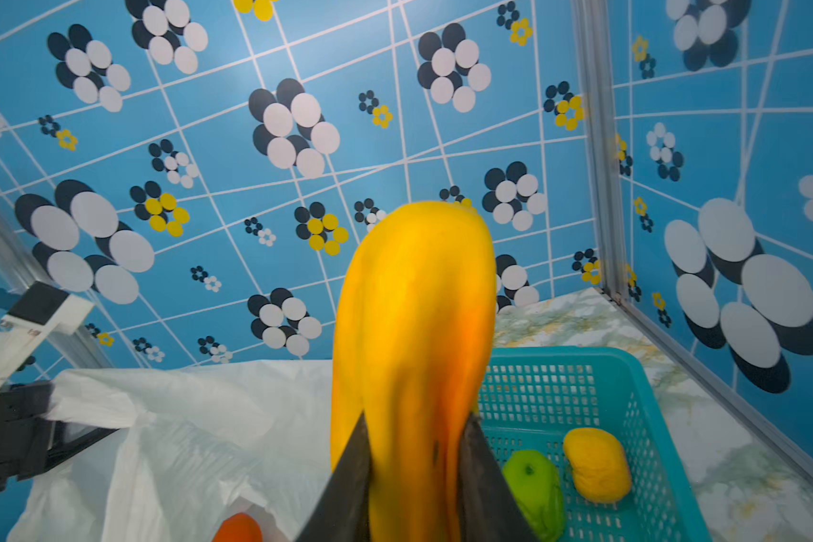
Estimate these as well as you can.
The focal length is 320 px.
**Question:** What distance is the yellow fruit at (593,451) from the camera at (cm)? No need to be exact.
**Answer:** Maybe 33 centimeters.

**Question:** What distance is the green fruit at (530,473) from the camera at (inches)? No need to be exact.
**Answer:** Roughly 13 inches.

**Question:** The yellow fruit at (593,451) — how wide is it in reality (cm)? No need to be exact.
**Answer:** Looks like 5 centimeters.

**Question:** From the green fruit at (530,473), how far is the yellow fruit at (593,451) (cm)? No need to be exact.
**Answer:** ~7 centimeters

